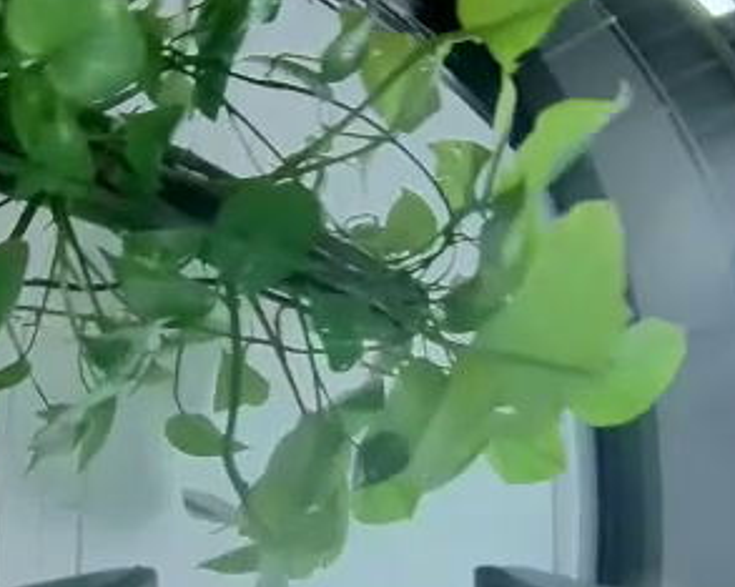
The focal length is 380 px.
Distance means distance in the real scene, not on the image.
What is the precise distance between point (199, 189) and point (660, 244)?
242.5 centimetres

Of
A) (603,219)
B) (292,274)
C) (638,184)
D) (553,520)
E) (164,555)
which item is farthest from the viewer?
(638,184)

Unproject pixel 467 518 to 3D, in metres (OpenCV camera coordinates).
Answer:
(0.331, 0.680, 1.028)

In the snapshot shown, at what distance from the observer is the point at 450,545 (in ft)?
3.05

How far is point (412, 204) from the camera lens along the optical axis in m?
0.70

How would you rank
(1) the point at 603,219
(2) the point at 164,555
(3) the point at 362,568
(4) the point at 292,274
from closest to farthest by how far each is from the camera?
(1) the point at 603,219 → (4) the point at 292,274 → (2) the point at 164,555 → (3) the point at 362,568

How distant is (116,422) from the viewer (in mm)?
511

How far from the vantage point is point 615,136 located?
7.557ft

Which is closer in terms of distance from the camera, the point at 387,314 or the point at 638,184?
the point at 387,314

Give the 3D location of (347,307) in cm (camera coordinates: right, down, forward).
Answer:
(-1.9, 1.2, 35.9)

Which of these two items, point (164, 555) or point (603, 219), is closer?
point (603, 219)

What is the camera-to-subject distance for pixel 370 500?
0.34 m

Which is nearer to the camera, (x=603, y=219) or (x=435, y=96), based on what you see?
(x=603, y=219)

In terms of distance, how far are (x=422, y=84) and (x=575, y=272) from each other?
0.24m

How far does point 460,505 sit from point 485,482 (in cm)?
17.0

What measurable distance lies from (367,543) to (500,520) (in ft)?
2.16

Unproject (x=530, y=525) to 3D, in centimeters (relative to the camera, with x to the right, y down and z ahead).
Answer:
(68.7, 89.3, 128.3)

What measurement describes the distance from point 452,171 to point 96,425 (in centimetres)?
50.4

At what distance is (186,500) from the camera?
1.727ft

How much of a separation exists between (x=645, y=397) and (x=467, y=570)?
954 millimetres

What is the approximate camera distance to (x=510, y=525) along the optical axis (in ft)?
3.87

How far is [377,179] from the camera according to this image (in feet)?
4.10

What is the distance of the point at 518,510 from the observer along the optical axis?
1242 millimetres
